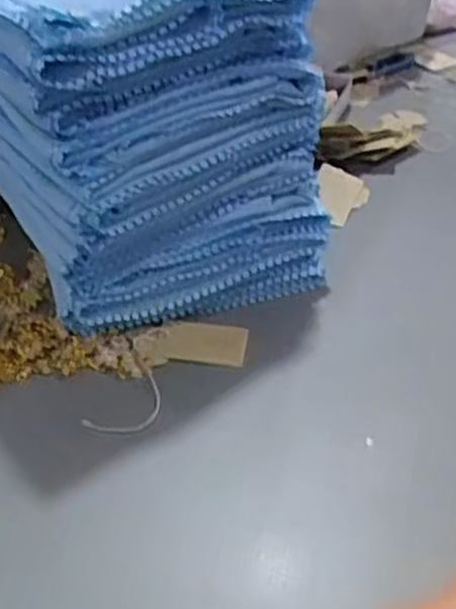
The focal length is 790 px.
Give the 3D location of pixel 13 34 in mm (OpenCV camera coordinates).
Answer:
(-118, -148, 447)

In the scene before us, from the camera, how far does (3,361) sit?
0.569 meters

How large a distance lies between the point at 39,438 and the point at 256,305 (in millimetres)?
196

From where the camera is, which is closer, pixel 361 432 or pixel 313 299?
pixel 361 432

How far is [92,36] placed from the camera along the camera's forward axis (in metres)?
0.447

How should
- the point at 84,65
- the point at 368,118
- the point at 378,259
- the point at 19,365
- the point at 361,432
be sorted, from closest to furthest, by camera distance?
the point at 84,65, the point at 361,432, the point at 19,365, the point at 378,259, the point at 368,118

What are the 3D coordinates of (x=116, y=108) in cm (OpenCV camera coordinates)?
(-6.7, -11.8, 48.8)

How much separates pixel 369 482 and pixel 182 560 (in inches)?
5.20

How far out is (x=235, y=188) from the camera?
56.6 centimetres

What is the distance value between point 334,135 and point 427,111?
14.7 centimetres

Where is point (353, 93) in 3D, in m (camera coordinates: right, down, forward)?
(0.127, -0.214, 0.838)

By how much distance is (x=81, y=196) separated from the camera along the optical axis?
0.484 meters

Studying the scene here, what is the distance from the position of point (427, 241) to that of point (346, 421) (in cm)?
20.9

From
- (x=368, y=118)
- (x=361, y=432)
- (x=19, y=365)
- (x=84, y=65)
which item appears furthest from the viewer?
(x=368, y=118)

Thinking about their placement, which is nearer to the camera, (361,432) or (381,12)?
(361,432)

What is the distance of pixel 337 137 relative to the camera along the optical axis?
73.7cm

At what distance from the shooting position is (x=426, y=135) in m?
0.792

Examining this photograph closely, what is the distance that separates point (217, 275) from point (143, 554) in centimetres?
20.5

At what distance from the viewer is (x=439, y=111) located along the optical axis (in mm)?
827

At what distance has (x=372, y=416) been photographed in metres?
0.517

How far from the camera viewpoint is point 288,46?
0.545 meters

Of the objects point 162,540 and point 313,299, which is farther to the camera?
point 313,299

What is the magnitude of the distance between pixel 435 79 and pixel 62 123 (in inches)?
21.19
